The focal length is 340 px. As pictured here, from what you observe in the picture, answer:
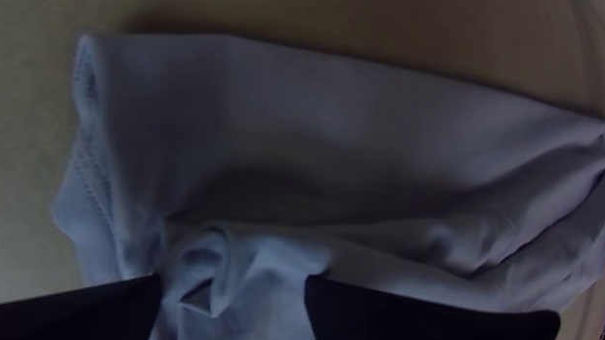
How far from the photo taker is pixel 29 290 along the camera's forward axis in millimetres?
101

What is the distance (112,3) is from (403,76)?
0.140 metres

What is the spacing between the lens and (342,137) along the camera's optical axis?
146 mm

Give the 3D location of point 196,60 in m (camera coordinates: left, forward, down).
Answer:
(0.036, 0.113, -0.040)

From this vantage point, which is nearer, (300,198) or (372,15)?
(300,198)

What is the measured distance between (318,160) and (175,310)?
0.082 m

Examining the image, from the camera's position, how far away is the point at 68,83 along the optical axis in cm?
10.8

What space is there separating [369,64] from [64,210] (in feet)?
0.481

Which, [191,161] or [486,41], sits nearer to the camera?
[191,161]

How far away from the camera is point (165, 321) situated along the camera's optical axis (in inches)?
4.15

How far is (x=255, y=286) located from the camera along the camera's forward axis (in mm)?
113

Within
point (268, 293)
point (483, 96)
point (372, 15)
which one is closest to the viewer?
point (268, 293)

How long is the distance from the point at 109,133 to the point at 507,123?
22.7 centimetres

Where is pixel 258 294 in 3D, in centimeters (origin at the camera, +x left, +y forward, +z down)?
(1.5, 11.4, 4.4)

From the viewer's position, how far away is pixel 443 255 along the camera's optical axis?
154 millimetres

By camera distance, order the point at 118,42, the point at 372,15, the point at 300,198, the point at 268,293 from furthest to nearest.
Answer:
the point at 372,15 → the point at 300,198 → the point at 268,293 → the point at 118,42

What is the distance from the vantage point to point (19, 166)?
0.327ft

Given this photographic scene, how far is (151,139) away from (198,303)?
0.060 meters

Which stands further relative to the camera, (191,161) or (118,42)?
(191,161)

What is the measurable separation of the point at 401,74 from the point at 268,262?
115 mm

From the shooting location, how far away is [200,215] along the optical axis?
0.116 meters

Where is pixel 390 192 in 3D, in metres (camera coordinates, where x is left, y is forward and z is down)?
(-0.042, 0.158, 0.010)

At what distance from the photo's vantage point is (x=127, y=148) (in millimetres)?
99
